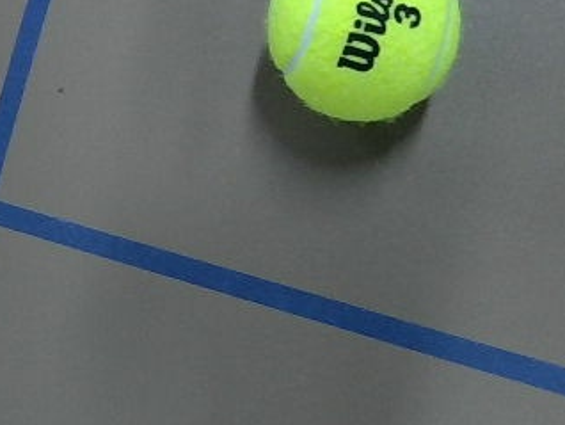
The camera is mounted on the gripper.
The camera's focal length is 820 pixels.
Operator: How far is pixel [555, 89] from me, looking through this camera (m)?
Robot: The camera is 0.326 m from pixel [555, 89].
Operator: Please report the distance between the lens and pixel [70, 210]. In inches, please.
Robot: Somewhere near 13.4 in.
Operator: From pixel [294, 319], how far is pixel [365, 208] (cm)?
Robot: Approximately 5.2 cm.
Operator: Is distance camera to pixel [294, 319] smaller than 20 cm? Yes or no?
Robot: no
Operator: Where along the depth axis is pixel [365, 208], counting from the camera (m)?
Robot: 0.332 m, roughly.
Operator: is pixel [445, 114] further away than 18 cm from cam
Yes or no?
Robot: yes
